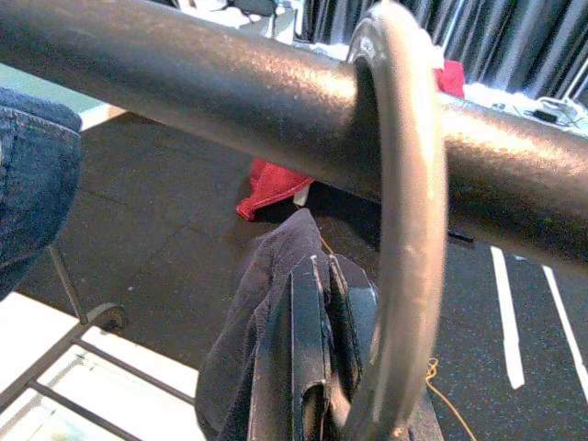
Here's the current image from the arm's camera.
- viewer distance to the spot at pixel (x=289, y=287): 3.2 inches.
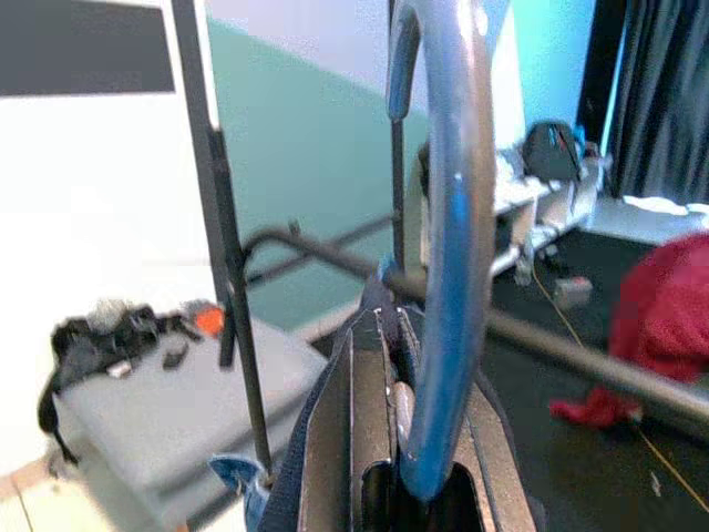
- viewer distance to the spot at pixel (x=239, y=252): 21.4 inches.
